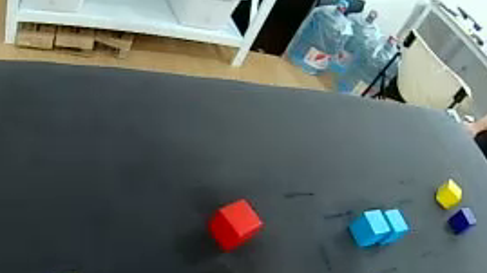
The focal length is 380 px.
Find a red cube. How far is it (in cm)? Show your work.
Pixel: (234, 223)
Edge pixels: (214, 237), (252, 212)
Size in the image = sqrt((252 - 214)^2 + (237 - 212)^2) = 45 px
Real size ≈ 4.0 cm
Distance from the camera = focal length * real size / size in the image = 380 * 4.0 / 45 = 33.8 cm
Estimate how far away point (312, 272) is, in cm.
35.2
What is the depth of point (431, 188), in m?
0.546
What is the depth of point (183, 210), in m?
0.343
